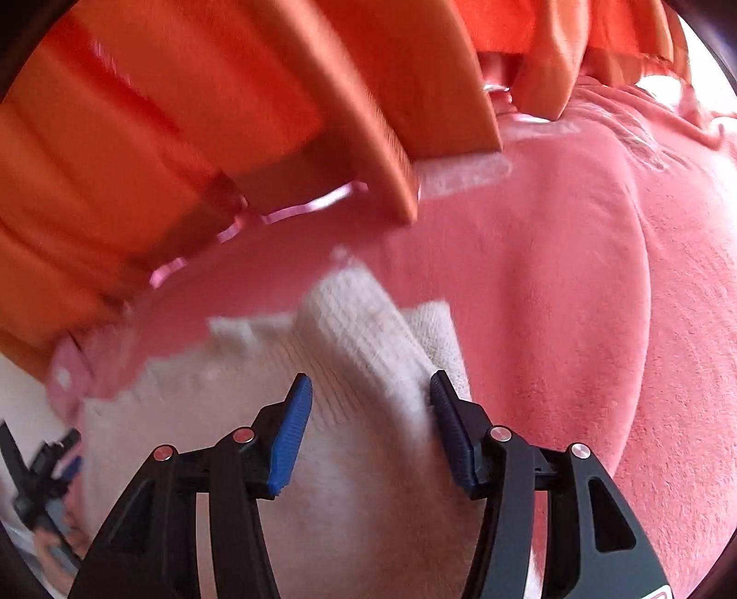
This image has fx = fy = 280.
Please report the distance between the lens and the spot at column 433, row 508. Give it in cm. Its depth is about 9.3 cm.
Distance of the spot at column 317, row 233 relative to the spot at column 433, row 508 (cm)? That's roughly 22.3 cm.
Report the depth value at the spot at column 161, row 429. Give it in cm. Roughly 18.4 cm from the viewpoint.
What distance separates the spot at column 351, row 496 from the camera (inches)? Roughly 4.4 in.
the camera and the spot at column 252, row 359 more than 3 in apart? yes
